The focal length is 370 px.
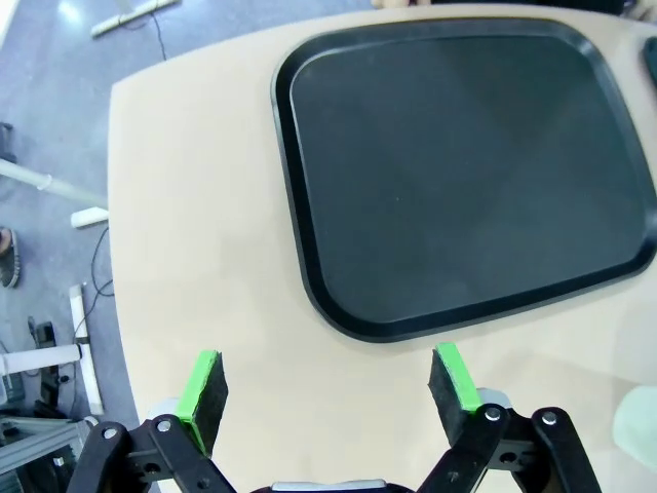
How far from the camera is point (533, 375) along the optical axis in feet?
0.877

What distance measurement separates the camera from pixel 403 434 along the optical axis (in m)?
0.271

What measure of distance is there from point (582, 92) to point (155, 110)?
1.392ft

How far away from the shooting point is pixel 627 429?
250 millimetres

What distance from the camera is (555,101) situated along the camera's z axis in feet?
0.935

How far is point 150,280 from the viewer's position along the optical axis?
11.82 inches

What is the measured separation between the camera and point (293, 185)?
0.928 feet

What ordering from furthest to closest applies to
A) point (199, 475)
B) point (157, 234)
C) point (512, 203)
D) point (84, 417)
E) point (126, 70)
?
point (126, 70), point (84, 417), point (157, 234), point (512, 203), point (199, 475)

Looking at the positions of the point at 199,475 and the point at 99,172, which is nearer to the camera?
the point at 199,475

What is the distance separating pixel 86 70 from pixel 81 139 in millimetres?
392

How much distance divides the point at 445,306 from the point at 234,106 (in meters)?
0.249

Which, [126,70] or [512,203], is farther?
[126,70]

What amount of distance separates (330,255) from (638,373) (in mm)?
322

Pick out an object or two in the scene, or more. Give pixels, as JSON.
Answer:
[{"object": "tumbler", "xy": [635, 437]}]

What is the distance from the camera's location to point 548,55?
29.0cm

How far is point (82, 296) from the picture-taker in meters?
1.191

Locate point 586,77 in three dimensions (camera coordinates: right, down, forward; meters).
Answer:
(0.265, -0.182, 0.284)

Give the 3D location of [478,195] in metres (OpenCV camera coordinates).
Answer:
(0.122, -0.048, 0.283)
